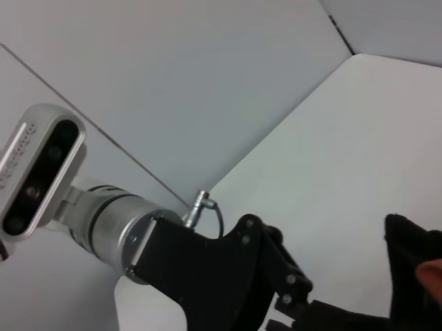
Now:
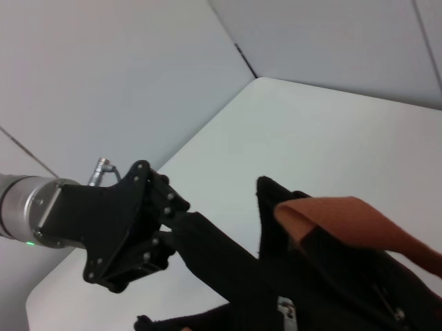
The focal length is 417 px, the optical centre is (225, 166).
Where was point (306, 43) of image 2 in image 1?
[423, 14]
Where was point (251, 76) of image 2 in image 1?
[347, 53]
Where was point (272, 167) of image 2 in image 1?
[377, 165]
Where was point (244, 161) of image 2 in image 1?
[341, 155]
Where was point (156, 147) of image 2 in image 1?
[240, 135]
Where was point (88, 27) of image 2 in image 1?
[169, 9]
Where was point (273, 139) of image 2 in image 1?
[377, 130]
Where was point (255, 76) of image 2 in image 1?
[352, 53]
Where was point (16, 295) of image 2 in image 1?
[104, 284]
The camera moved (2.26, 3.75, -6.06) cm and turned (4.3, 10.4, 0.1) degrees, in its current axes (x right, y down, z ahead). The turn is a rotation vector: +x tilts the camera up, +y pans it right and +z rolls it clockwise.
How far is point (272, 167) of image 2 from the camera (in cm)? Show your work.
Match in image 1: (377, 165)
Lens distortion: small
Corrected for the turn = (377, 165) rotated by (-4.3, -10.4, -0.1) degrees = (296, 196)
Parallax in y = 196 - 167 = 29 px
Pixels from centre = 196 - 166 = 30 px
Depth = (focal length * move down - pixels from centre * move ahead) / parallax = (417 * 3.75 - 30 * (-6.06)) / 29 = (1563.75 - (-181.8)) / 29 = 1745.55 / 29 = 60.2 cm
